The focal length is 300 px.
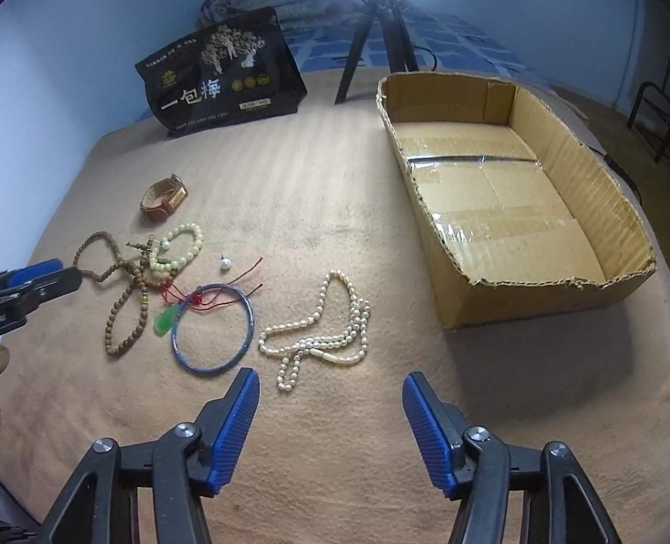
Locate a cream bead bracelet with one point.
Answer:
(193,228)

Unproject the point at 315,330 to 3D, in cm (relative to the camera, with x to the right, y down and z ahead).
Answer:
(-1.3, 3.9, 19.3)

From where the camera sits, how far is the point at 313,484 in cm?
13.9

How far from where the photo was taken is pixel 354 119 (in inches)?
13.06

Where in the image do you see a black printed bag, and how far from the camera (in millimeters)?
[224,74], 329 millimeters

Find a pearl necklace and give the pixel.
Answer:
(320, 342)

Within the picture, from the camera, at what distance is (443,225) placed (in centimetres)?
21.5

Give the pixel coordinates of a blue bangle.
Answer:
[210,369]

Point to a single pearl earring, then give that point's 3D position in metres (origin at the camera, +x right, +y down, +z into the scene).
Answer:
(226, 263), at (-0.087, -0.008, 0.228)

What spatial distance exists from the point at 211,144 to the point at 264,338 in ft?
0.999

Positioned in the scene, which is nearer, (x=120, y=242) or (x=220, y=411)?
(x=220, y=411)

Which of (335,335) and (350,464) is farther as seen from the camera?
(335,335)

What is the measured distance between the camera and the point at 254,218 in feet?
0.850

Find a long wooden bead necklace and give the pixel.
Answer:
[116, 318]

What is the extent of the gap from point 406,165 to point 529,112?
0.719ft

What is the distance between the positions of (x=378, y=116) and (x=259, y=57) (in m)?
0.179

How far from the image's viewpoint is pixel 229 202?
278mm

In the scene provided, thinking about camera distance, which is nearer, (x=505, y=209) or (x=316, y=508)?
(x=316, y=508)

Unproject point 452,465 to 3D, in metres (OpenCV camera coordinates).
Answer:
(0.030, 0.048, 0.058)

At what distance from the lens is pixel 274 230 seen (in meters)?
0.246

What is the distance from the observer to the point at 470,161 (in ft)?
0.828

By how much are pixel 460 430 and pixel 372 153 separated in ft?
0.895

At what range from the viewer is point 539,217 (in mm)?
207
